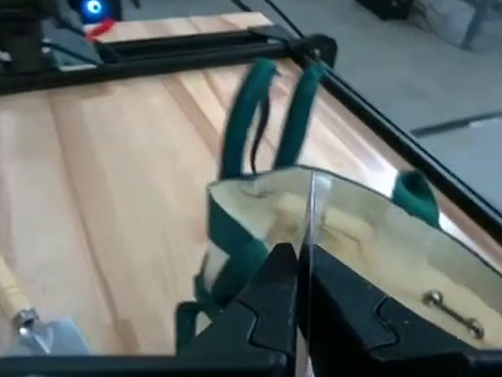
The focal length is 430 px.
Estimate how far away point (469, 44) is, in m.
2.982
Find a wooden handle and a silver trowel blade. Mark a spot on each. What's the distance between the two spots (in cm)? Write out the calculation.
Wooden handle: pixel (1, 281), depth ~ 31.0 cm
Silver trowel blade: pixel (54, 336), depth ~ 29.1 cm
Difference across the image ~ 5.9 cm
Depth difference = 31.0 - 29.1 = 1.9 cm
Straight-line distance = sqrt(difference across the image**2 + depth difference**2) = sqrt(5.9**2 + 1.9**2) = 6.2 cm
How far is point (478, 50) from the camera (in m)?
2.998
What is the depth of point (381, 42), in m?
2.910
